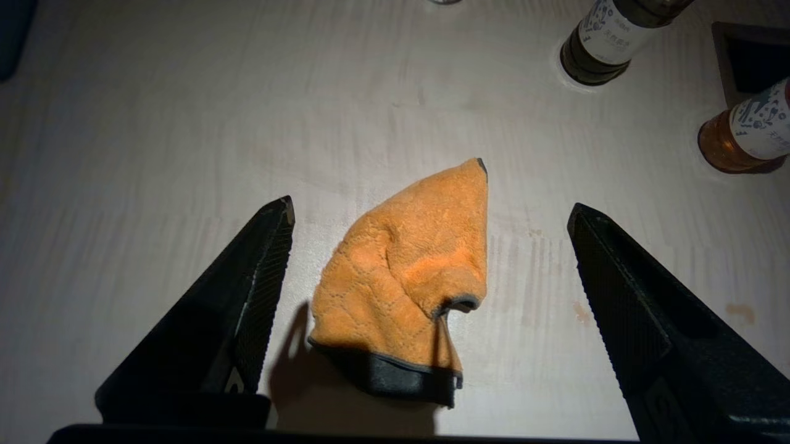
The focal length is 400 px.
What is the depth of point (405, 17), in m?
0.429
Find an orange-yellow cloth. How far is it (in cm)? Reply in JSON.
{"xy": [404, 272], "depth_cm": 31.3}
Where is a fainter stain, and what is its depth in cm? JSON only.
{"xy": [739, 310], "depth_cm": 39.4}
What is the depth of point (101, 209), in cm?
34.5
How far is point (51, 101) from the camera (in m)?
0.362
